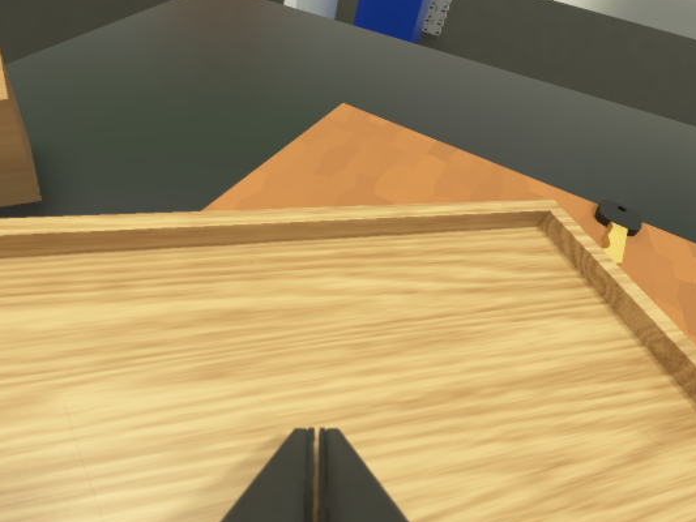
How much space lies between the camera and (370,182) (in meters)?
0.200

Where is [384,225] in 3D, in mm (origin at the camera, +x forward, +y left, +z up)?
(166, -13, 13)

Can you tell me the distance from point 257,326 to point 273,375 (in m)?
0.016

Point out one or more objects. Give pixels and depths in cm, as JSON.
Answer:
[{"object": "tray", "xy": [281, 322], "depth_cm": 13.1}, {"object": "key", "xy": [616, 226], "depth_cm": 21.0}]

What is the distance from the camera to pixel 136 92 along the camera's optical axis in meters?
0.216

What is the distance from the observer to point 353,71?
29.0 centimetres

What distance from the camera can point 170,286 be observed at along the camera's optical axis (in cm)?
13.2

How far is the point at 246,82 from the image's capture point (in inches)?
9.74

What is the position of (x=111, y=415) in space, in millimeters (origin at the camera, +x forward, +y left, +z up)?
(101, 55, -36)

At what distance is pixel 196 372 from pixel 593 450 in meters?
0.108

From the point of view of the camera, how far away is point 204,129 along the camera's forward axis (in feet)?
0.671

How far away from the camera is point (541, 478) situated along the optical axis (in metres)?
0.114

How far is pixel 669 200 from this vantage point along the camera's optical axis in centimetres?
24.8

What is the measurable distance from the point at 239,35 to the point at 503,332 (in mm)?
256

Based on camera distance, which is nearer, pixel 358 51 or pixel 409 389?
pixel 409 389

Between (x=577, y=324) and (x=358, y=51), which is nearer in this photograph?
(x=577, y=324)

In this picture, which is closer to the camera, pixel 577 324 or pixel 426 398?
pixel 426 398

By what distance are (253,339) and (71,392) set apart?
0.046 m
